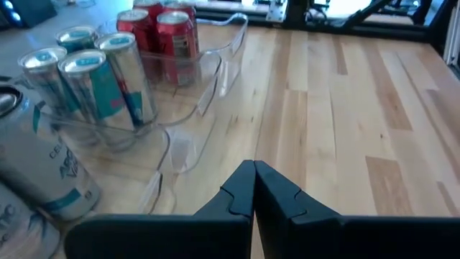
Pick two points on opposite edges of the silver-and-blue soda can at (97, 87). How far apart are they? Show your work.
Real span ≈ 14.8 cm
Edge pixels: (76, 52), (132, 144)
Span in the image = √((132 − 76)² + (144 − 52)²) = 108 px
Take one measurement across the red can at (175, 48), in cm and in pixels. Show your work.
Real span ≈ 5.9 cm
Edge pixels: (163, 50), (195, 45)
Span in the image = √((195 − 163)² + (50 − 45)²) = 32 px
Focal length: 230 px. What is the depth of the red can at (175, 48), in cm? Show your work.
Depth = focal length × real span / span in the image = 230 × 5.9 / 32 = 42.4 cm
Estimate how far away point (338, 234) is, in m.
0.04
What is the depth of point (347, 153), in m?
0.35
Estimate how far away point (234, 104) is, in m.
0.43
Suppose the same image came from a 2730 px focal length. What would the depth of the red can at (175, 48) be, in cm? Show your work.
Depth = focal length × real span / span in the image = 2730 × 5.9 / 32 = 503.3 cm
